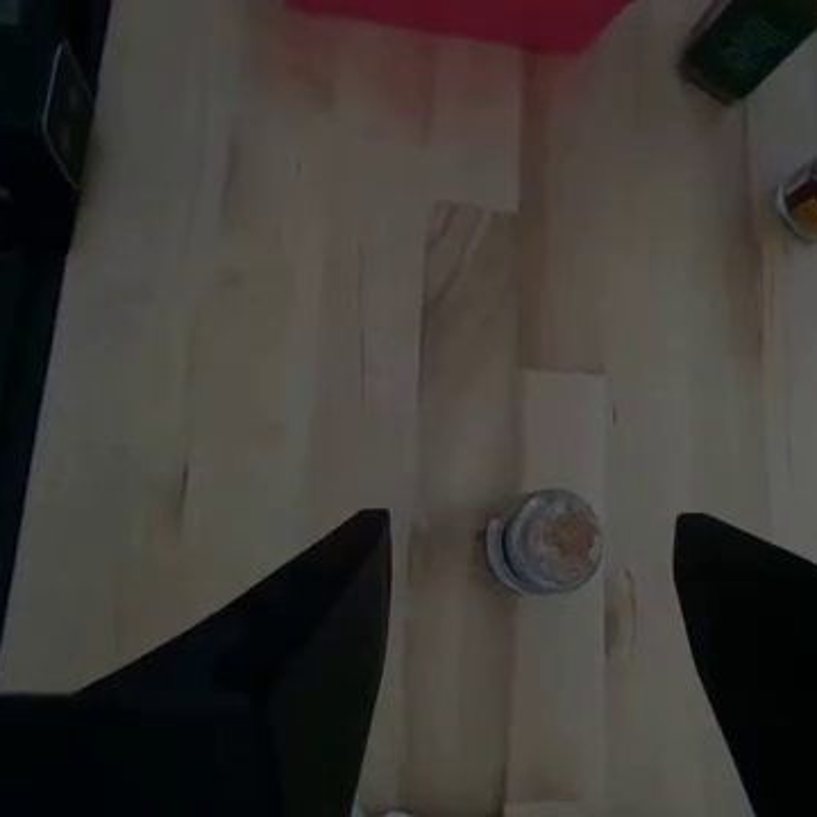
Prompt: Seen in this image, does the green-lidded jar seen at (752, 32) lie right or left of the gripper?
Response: right

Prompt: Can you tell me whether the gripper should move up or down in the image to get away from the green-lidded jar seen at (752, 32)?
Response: down

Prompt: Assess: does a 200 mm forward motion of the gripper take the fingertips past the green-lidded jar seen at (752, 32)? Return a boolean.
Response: false

